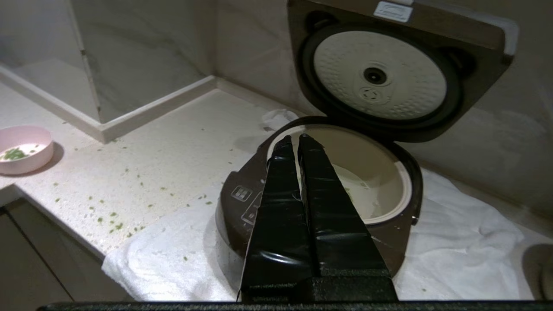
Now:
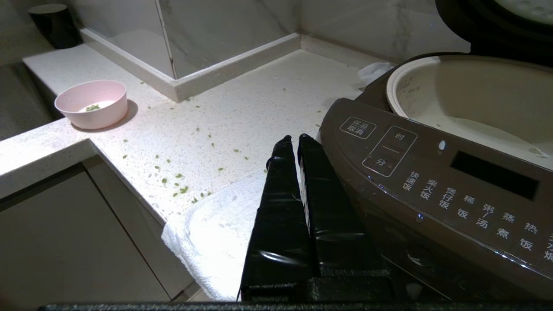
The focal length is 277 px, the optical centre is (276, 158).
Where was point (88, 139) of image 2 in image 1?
[13, 184]
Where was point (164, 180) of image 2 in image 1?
[100, 219]
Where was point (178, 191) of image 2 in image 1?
[113, 227]
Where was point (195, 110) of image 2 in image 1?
[122, 151]
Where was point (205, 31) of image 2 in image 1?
[130, 82]
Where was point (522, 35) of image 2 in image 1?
[349, 115]
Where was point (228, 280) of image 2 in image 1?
[164, 294]
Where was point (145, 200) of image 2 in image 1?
[84, 238]
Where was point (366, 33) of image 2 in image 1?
[269, 82]
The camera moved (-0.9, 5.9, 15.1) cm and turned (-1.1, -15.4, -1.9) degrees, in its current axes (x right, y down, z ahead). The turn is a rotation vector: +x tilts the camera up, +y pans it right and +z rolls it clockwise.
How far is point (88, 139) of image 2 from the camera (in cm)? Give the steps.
In image 1: (13, 184)
Lens distortion: small
Corrected for the turn = (13, 184) rotated by (1.1, 15.4, 1.9) degrees = (128, 168)
Parallax in x = 128 − 88 = 40 px
Pixels from centre = 128 − 276 = -148 px
Depth = (focal length × move right − pixels from centre × move ahead) / parallax = (277 × (-0.9) − (-148) × 15.1) / 40 = (-249.3 − (-2234.8)) / 40 = 1985.5 / 40 = 49.6 cm
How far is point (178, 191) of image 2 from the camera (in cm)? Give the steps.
In image 1: (113, 227)
Lens distortion: small
Corrected for the turn = (113, 227) rotated by (1.1, 15.4, 1.9) degrees = (200, 211)
Parallax in x = 200 − 178 = 22 px
Pixels from centre = 200 − 276 = -76 px
Depth = (focal length × move right − pixels from centre × move ahead) / parallax = (277 × (-0.9) − (-76) × 15.1) / 22 = (-249.3 − (-1147.6)) / 22 = 898.3 / 22 = 40.8 cm
